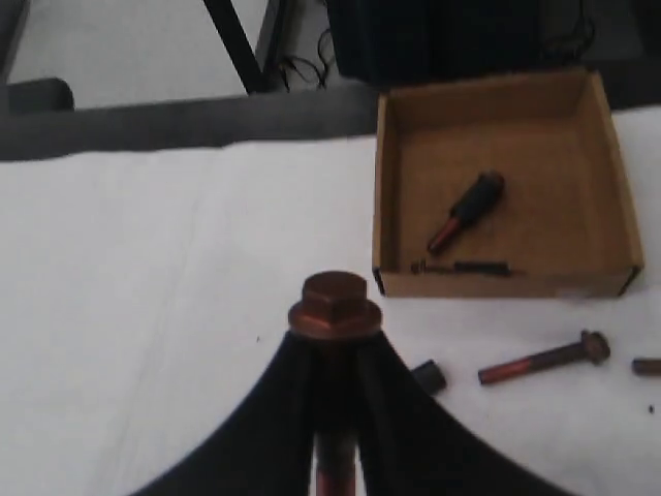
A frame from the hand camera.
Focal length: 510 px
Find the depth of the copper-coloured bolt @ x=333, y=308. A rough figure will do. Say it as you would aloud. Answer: Ten centimetres
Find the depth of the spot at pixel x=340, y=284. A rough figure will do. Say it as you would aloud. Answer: Eleven centimetres
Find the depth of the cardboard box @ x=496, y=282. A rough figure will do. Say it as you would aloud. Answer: Twenty-nine centimetres
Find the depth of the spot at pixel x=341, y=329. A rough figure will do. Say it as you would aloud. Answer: Ten centimetres
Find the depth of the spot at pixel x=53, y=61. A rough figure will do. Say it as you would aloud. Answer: One hundred eighty-one centimetres
